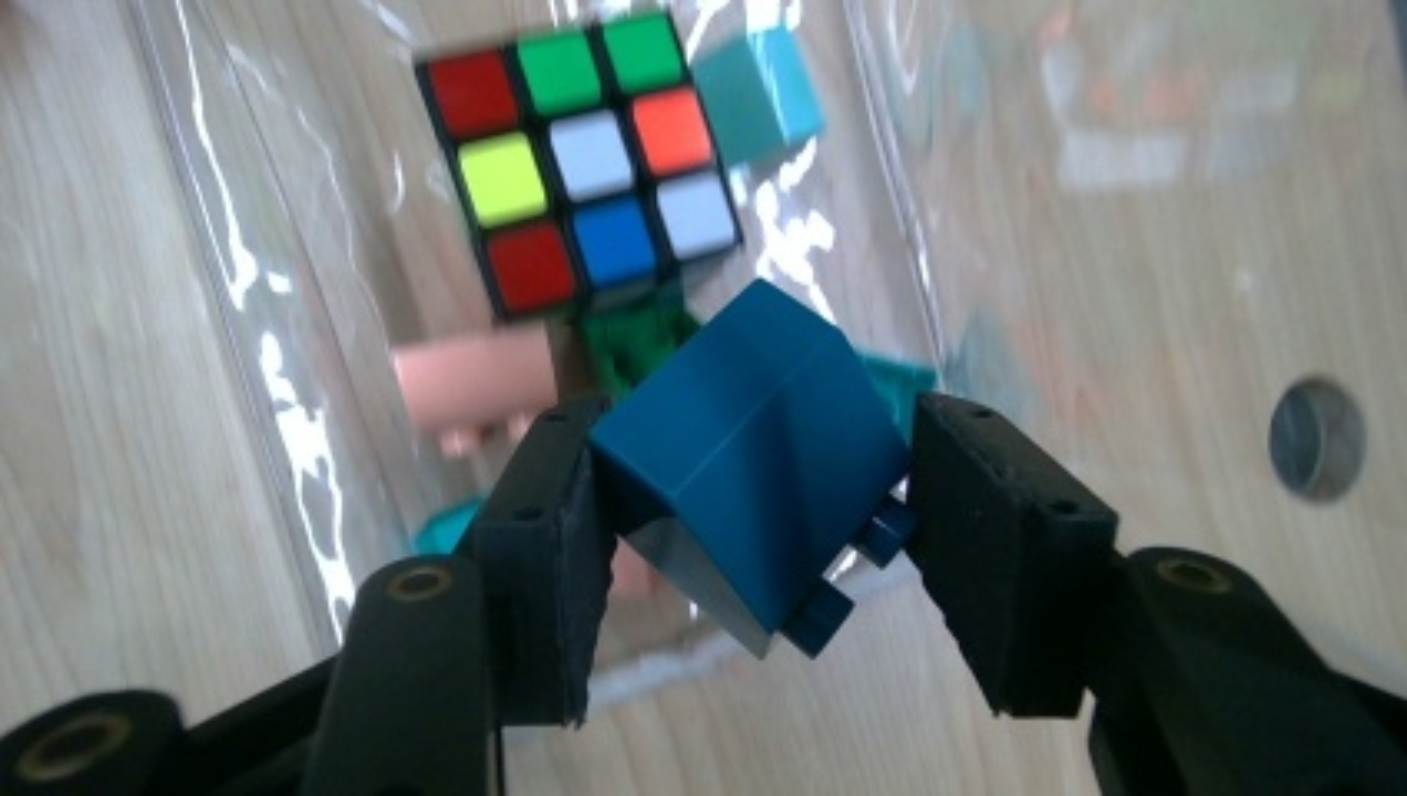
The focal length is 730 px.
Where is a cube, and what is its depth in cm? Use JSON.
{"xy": [748, 449], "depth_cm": 8.3}
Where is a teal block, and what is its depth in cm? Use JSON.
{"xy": [748, 74], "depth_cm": 18.8}
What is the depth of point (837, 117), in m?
0.226
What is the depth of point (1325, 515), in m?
0.277
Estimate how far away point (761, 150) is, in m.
0.192
